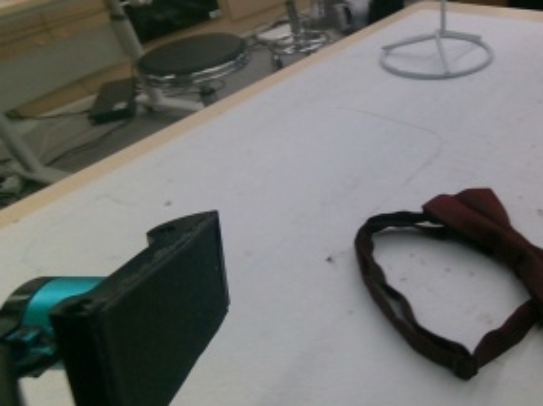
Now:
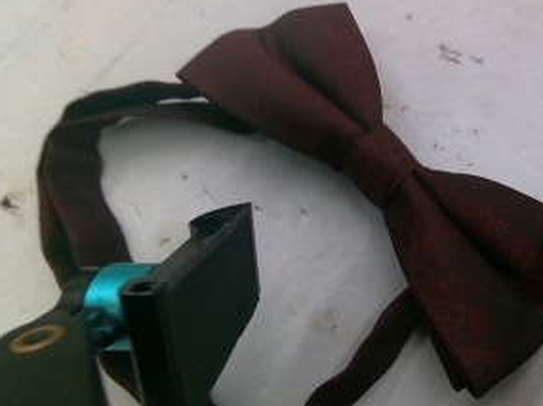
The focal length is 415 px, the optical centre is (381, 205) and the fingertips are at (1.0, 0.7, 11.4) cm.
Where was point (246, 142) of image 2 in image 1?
[442, 243]
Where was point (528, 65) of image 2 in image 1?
out of view
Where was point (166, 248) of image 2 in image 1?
[405, 282]
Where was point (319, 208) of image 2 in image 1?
[479, 272]
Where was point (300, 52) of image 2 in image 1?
[473, 203]
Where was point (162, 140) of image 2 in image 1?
[401, 239]
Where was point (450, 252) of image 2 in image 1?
out of view
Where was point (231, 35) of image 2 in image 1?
[441, 195]
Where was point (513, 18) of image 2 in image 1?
out of view
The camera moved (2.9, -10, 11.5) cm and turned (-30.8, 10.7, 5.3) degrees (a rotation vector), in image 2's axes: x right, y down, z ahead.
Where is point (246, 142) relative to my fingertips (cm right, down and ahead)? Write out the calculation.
Match in image 1: (442, 243)
Lens distortion: small
Without the rotation = (442, 243) rotated by (30.8, -10.7, -5.3) degrees = (357, 4)
Parallax in y = 4 − 142 = -138 px
Pixels from centre = 4 − 205 = -201 px
Depth = (focal length × move down − pixels from centre × move ahead) / parallax = (415 × (-10) − (-201) × 11.5) / (-138) = (-4150 − (-2311.5)) / (-138) = -1838.5 / (-138) = 13.3 cm
Right of the camera = (x − centre x) × depth / focal length = (246 − 381) × 13.3 / 415 = -4.3 cm
Down from the camera = (y − centre y) × depth / focal length = (142 − 205) × 13.3 / 415 = -2.0 cm
Offset = (right, down, depth) − fingertips = (-4.3, -2.0, 13.3) − (1.0, 0.7, 11.4) = (-5.3, -2.7, 1.9) cm
Would closing now pinch that exact spot? no
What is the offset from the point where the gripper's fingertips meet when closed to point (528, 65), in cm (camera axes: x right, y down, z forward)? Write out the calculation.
Match in image 1: out of view, so can't triangulate
Depth by eye ≈ 14.2 cm
Right of the camera = (x − centre x) × depth / focal length = (528 − 381) × 14.2 / 415 = 5.0 cm
Down from the camera = (y − centre y) × depth / focal length = (65 − 205) × 14.2 / 415 = -4.8 cm
Offset = (right, down, depth) − fingertips = (5.0, -4.8, 14.2) − (1.0, 0.7, 11.4) = (4.0, -5.5, 2.8) cm
Would closing now pinch that exact spot? no
